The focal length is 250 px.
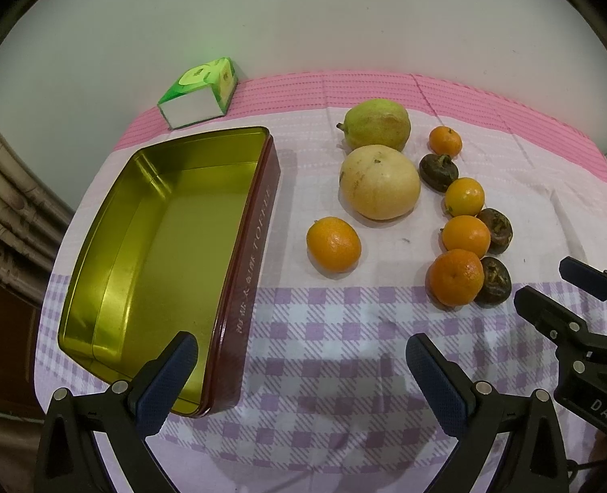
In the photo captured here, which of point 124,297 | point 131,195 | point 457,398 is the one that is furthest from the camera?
point 131,195

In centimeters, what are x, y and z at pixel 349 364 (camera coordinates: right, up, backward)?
(3.2, -8.0, -15.4)

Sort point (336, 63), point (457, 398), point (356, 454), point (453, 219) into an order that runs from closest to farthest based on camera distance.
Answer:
point (457, 398) < point (356, 454) < point (453, 219) < point (336, 63)

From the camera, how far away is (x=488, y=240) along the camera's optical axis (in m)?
0.155

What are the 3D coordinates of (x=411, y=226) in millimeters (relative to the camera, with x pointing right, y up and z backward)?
(94, 18, -200)

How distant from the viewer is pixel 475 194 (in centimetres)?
17.4

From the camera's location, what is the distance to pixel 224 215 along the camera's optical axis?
231mm

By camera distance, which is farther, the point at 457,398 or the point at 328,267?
the point at 328,267

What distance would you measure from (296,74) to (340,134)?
0.704ft

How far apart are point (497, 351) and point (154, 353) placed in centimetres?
28.5

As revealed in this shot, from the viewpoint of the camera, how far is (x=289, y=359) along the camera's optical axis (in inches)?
6.33

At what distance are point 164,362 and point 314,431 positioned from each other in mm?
118

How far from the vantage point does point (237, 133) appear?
226 millimetres

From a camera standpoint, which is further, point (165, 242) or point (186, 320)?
point (165, 242)

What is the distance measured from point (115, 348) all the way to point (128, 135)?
42.7 cm

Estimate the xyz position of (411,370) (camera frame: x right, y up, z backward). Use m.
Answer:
(0.050, -0.056, -0.096)

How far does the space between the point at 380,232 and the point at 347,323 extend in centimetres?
8.1

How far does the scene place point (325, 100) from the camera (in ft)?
1.049

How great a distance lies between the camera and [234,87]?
0.372 metres

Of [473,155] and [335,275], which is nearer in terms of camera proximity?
[335,275]

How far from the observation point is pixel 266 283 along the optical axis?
190mm

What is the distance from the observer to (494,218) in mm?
173

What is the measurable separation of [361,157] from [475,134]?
0.743 feet
